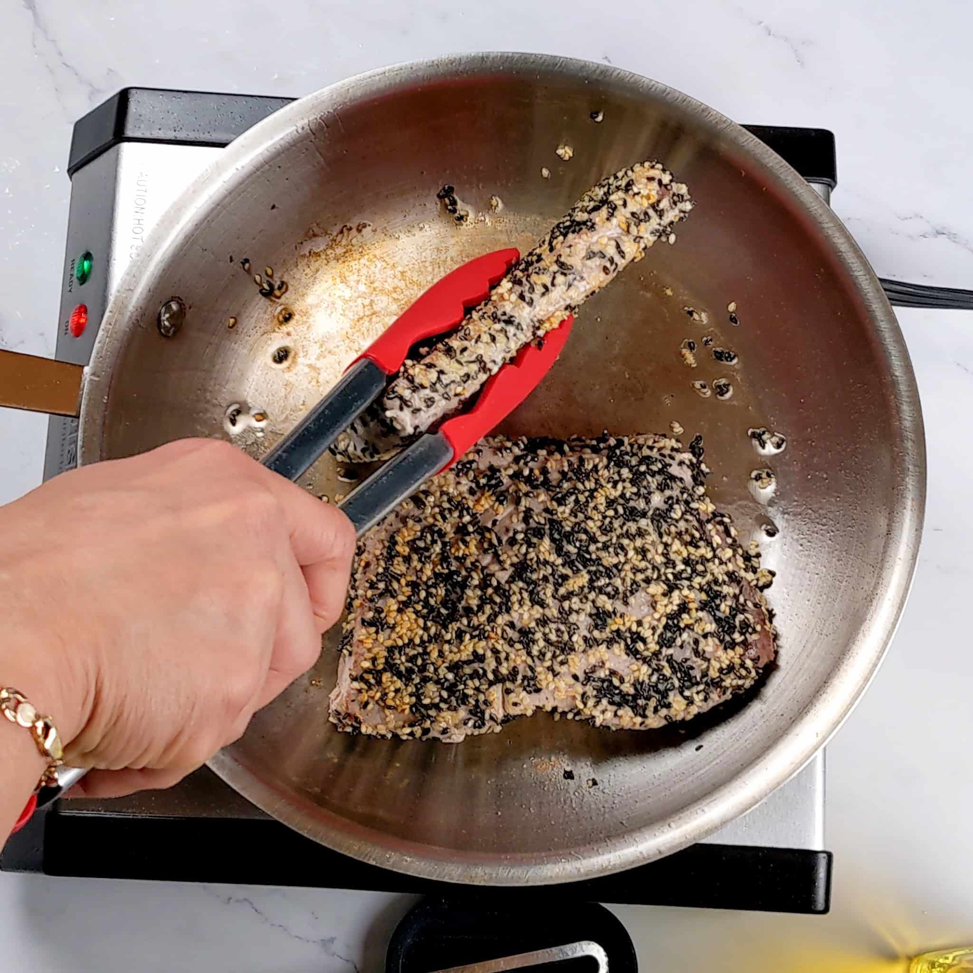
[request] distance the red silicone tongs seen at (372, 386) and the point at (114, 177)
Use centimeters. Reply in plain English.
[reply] The segment joining the red silicone tongs seen at (372, 386) and the point at (114, 177) has a length of 11.5 cm.
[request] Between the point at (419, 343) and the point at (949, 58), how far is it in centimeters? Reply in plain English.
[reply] As the crow flies, the point at (949, 58) to the point at (419, 343) is 23.7 cm.
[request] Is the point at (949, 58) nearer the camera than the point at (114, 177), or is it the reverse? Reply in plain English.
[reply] Looking at the point at (949, 58) and the point at (114, 177), the camera sits closer to the point at (114, 177).
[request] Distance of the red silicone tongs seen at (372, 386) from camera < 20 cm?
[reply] Nope.
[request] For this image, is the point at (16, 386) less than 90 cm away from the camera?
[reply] Yep.
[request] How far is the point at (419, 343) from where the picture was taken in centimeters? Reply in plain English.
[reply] The z-distance from the camera to the point at (419, 343) is 42.3 cm.
